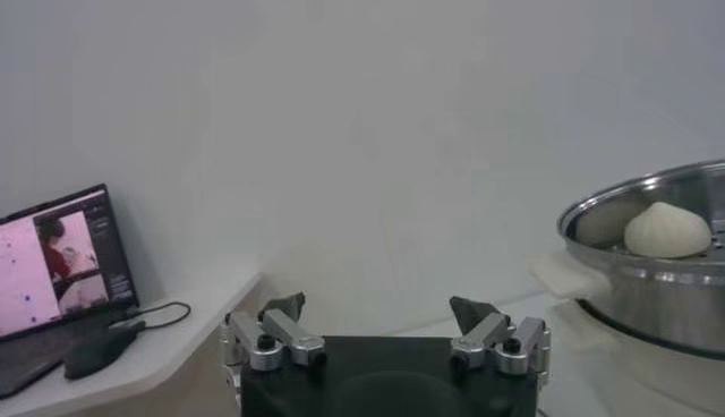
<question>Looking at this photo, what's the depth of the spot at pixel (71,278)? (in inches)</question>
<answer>~29.1 in</answer>
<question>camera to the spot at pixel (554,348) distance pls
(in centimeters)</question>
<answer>~54.1 cm</answer>
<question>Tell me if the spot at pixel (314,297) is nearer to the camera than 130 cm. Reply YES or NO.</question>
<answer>YES</answer>
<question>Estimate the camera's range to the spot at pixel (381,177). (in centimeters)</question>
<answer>~69.7 cm</answer>
